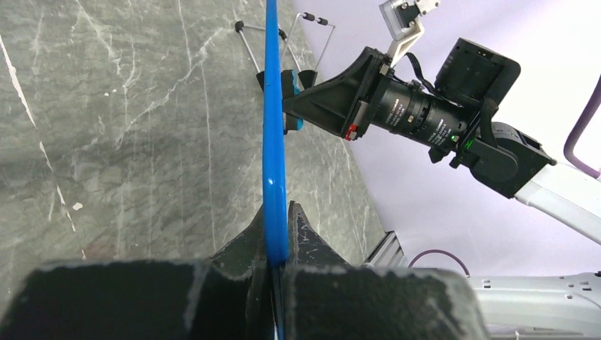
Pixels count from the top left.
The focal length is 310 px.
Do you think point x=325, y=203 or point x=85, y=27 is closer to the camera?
point x=85, y=27
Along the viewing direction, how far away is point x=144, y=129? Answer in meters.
0.335
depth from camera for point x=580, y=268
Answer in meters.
0.598
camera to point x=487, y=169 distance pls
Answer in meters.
0.326
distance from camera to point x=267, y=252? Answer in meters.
0.084
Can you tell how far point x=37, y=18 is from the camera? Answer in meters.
0.286
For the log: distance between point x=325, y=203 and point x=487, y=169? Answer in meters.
0.302
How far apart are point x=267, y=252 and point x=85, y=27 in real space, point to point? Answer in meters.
0.365
